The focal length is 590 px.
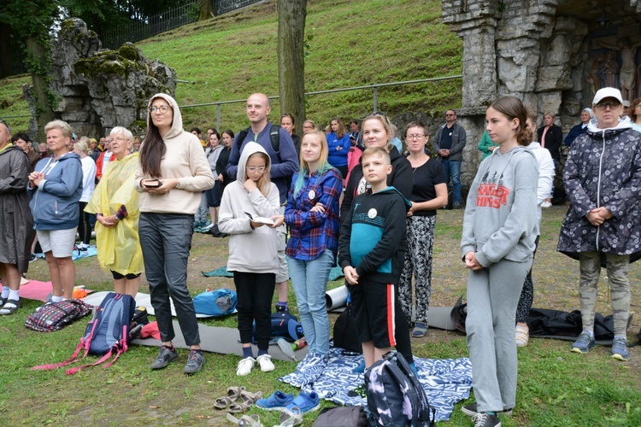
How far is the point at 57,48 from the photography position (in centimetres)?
1777

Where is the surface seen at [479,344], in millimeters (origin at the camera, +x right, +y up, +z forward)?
(958, -793, 3551)

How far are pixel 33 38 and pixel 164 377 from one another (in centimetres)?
1549

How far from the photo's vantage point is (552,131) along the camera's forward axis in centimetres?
1241

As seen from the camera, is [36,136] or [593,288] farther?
[36,136]

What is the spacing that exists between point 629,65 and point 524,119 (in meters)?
10.4

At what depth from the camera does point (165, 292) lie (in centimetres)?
499

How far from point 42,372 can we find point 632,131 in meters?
5.25

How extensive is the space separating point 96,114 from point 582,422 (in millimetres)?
16809

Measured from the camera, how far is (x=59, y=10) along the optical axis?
2153cm

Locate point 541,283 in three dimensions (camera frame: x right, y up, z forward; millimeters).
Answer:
(2630, -829, 6996)

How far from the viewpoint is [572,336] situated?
5.13 metres

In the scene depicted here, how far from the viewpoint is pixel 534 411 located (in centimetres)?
383

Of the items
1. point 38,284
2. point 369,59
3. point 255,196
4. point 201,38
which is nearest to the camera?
point 255,196

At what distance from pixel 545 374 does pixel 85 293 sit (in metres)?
5.56

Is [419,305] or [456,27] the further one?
[456,27]

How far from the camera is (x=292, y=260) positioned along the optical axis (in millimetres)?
4797

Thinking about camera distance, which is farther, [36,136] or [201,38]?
[201,38]

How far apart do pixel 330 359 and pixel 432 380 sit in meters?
0.94

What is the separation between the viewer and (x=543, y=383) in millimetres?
4219

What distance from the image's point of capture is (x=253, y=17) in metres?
37.9

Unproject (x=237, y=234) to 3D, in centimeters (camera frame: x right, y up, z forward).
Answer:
(-69, -17, 486)

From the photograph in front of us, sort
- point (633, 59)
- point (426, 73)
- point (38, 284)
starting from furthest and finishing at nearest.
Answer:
point (426, 73) → point (633, 59) → point (38, 284)
